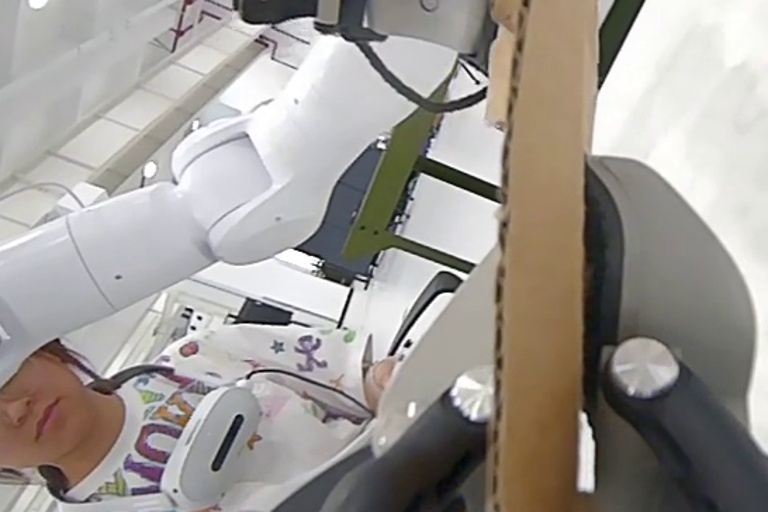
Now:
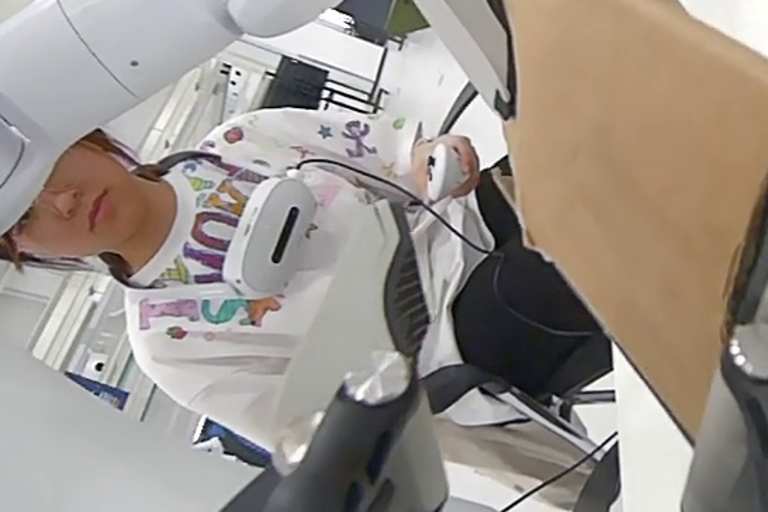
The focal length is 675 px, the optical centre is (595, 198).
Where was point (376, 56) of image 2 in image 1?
[341, 297]
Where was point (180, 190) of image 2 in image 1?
[130, 403]
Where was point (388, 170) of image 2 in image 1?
[337, 382]
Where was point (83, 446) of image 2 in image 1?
out of view
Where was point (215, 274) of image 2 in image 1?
[153, 486]
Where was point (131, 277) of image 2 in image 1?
[67, 492]
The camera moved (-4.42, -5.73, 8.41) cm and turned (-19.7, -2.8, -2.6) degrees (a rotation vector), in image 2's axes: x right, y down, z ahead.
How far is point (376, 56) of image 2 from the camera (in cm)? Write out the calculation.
Match in image 1: (341, 297)
Lens distortion: small
With the camera's turn undone = (341, 297) rotated by (19.7, 2.8, 2.6) degrees = (377, 52)
Disparity in y = 52 - 56 = -4 px, too small to triangulate
Depth ≈ 502.4 cm
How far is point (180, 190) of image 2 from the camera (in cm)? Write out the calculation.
Match in image 1: (130, 403)
Lens distortion: too large to triangulate
Depth ≈ 83.8 cm
